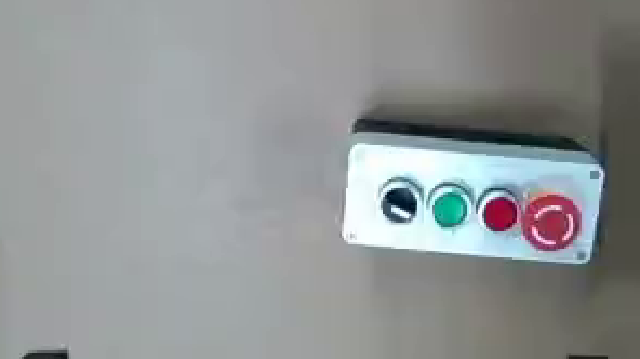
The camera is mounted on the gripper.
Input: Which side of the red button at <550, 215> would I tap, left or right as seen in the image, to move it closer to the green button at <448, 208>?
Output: Right.
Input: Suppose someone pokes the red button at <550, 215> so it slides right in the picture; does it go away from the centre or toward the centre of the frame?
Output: Away from the centre.
